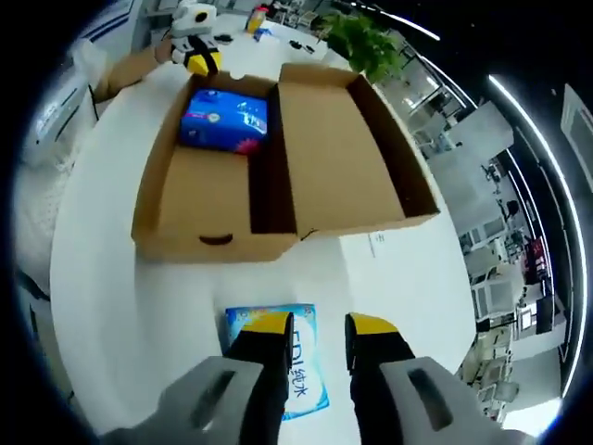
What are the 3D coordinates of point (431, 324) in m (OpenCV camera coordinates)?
(0.255, 0.211, 0.321)

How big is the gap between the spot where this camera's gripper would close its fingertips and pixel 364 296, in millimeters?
158

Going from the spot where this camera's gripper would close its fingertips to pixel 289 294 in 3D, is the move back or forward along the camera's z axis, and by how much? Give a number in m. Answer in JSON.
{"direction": "forward", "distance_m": 0.091}

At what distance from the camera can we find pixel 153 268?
0.15 m

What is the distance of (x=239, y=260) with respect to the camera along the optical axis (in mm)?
192

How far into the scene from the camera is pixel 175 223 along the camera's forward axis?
7.10 inches

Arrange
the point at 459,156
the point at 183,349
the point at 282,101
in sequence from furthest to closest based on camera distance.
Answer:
the point at 459,156 > the point at 282,101 > the point at 183,349

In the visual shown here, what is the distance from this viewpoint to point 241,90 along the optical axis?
0.24m

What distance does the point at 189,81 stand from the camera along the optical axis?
177 mm

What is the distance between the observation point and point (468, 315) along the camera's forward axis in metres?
0.42

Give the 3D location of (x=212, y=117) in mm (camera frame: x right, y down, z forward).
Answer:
(-127, -139, 196)

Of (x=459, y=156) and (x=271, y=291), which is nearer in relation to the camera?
(x=271, y=291)

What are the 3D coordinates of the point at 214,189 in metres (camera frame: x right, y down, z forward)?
(-0.119, -0.045, 0.214)

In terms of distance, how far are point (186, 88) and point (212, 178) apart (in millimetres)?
147

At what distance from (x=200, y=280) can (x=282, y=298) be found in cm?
9.5

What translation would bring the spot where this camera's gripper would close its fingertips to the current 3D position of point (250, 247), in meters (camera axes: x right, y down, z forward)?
(-0.064, -0.037, 0.032)

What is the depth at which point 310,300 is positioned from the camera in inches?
8.97

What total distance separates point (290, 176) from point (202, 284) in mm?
147

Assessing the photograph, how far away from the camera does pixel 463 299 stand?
0.42m

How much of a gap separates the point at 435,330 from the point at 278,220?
40.9 centimetres

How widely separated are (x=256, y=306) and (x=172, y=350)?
117 mm

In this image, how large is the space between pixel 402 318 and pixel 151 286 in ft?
1.22

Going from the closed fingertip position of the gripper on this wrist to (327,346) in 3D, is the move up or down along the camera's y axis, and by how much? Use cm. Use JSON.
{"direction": "down", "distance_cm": 10.0}

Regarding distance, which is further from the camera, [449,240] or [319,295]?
[449,240]

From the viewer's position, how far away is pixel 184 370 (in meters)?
0.14

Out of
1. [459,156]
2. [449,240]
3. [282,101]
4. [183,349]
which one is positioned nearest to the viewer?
[183,349]

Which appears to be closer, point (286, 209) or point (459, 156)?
point (286, 209)
